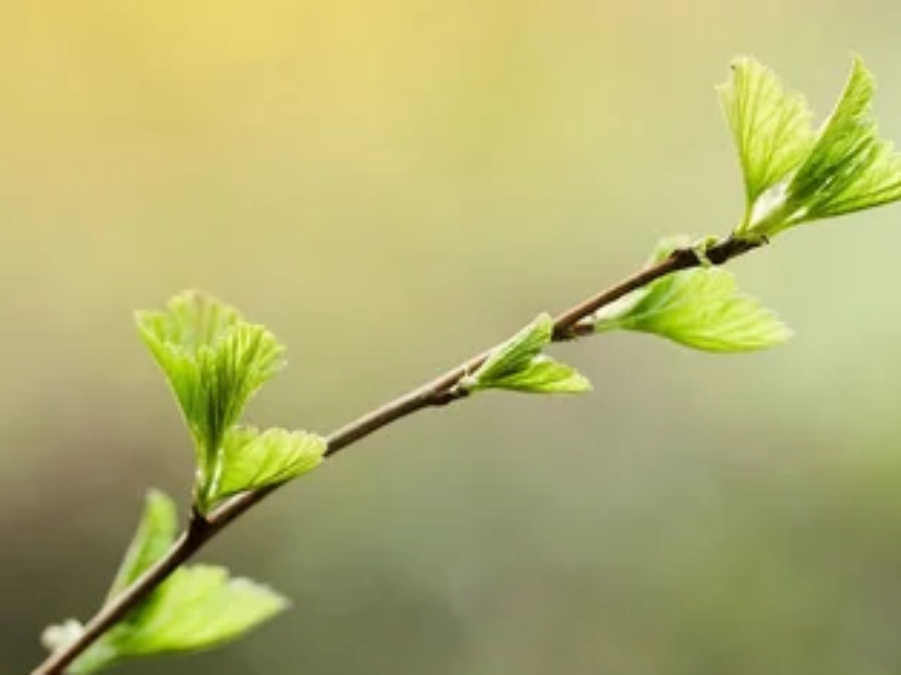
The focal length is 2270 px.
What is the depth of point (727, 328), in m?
0.196
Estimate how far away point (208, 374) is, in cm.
18.6
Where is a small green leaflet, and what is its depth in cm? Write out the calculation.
Location: (170, 604)
Opposite edges: (50, 647), (262, 584)
Apparent size = √((262 - 50)² + (647 - 584)²) = 221 px
True size ≈ 2.0 cm
Distance from the camera = focal length × true size / apparent size = 2270 × 2.0 / 221 = 20.5 cm
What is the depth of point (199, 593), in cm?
20.4
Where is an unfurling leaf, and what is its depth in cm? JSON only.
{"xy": [816, 156], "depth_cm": 18.6}
